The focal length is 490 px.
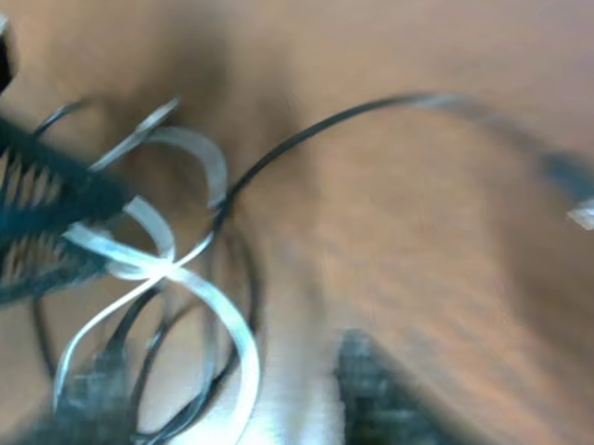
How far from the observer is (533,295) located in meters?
0.240

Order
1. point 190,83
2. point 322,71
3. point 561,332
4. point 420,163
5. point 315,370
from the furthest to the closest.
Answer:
point 190,83, point 322,71, point 420,163, point 315,370, point 561,332

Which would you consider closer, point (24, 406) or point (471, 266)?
point (471, 266)

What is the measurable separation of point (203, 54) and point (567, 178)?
238 millimetres

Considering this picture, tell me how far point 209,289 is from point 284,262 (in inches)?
1.88

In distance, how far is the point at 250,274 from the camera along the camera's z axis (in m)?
0.280

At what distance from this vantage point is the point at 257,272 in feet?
0.917

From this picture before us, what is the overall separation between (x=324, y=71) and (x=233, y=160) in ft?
0.262

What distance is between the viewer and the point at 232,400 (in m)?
0.259

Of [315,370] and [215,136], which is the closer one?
[315,370]

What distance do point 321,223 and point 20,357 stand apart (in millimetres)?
219

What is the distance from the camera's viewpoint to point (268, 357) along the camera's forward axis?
0.262 metres

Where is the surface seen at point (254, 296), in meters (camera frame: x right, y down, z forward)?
(-0.024, 0.042, 0.275)

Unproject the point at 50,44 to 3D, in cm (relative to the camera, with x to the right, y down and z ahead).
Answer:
(-22.0, -16.0, 40.4)

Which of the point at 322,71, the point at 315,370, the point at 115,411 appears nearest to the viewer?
the point at 115,411

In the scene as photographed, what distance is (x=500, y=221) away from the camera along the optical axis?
254mm

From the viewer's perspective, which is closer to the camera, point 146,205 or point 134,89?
point 146,205

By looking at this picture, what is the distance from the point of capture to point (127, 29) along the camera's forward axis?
14.95 inches

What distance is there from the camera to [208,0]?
363 mm

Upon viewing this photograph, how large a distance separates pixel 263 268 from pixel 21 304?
0.592 feet

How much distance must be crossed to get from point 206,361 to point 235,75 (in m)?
0.189

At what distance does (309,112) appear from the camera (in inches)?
12.00

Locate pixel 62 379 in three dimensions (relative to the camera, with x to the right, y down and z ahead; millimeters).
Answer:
(-148, 100, 291)
